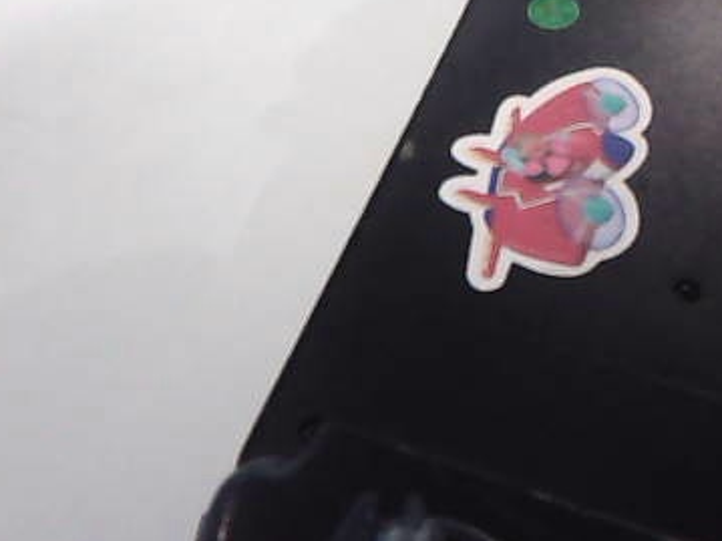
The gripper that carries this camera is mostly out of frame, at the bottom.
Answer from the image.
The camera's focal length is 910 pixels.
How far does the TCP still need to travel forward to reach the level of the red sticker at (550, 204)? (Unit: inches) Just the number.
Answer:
2.6
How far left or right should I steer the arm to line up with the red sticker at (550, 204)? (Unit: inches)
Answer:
0.8 to the right
